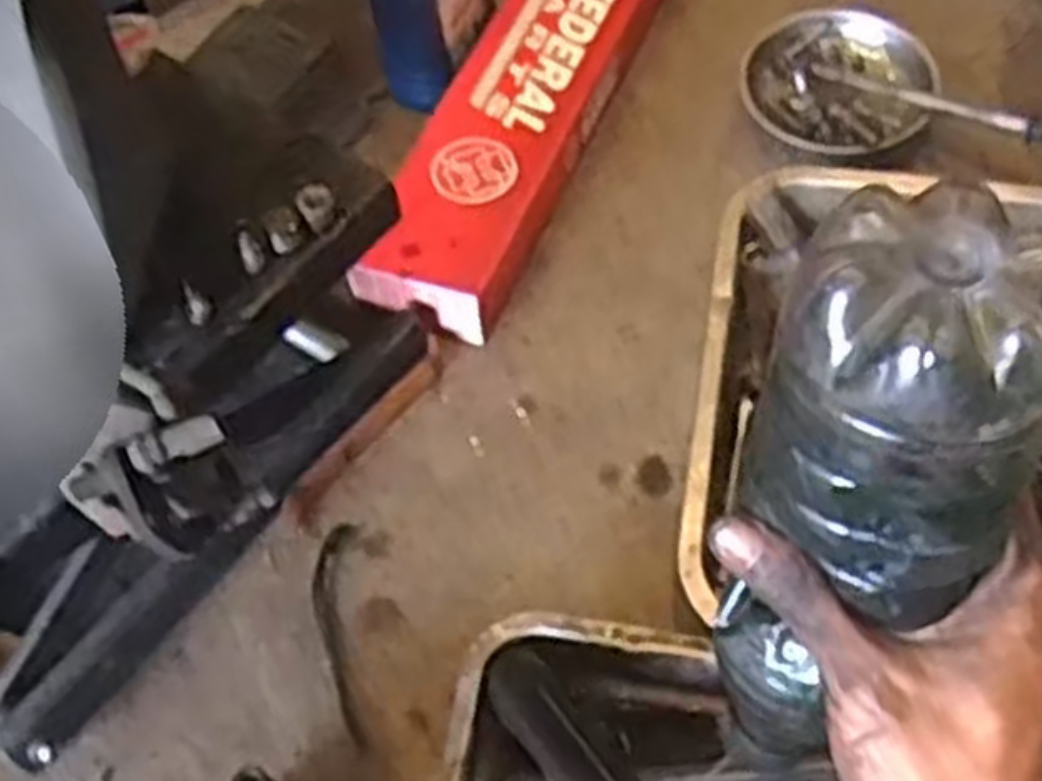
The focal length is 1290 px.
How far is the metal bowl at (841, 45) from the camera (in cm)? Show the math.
Endpoints: (741, 90), (943, 90)
Actual size ≈ 15.7 cm
Size in pixels = 943 - 741 = 202 px
Distance = focal length × actual size / size in pixels = 1290 × 15.7 / 202 = 100.3 cm
